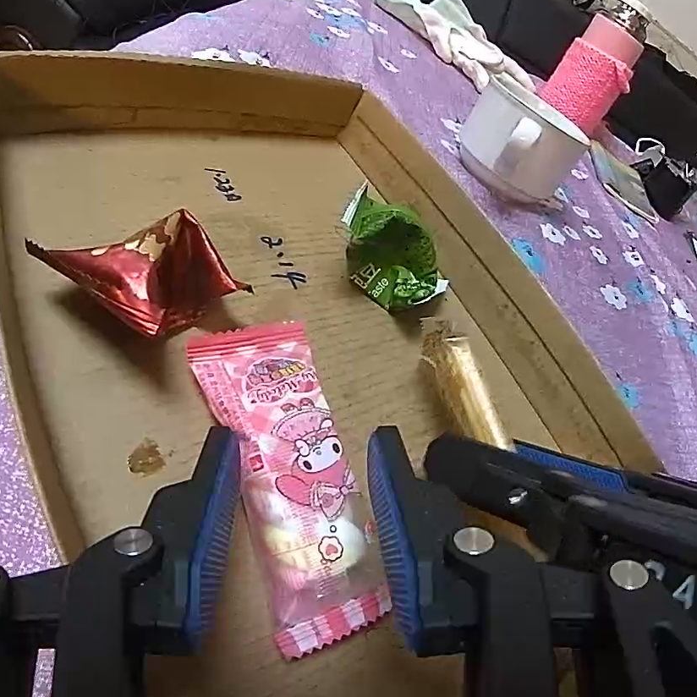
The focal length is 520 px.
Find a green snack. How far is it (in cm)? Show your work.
Position in the image: (392, 253)
Edges: (347, 260), (427, 231)
Size in the image = √((427 − 347)² + (260 − 231)²) = 85 px
Actual size ≈ 3.5 cm
Distance = focal length × actual size ÷ size in the image = 520 × 3.5 ÷ 85 = 21.4 cm
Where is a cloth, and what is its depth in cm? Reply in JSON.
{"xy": [458, 39], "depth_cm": 50.6}
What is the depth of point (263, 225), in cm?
22.2
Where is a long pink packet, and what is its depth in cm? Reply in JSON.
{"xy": [311, 528], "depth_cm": 12.8}
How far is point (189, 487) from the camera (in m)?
0.097
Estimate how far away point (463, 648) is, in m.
0.065
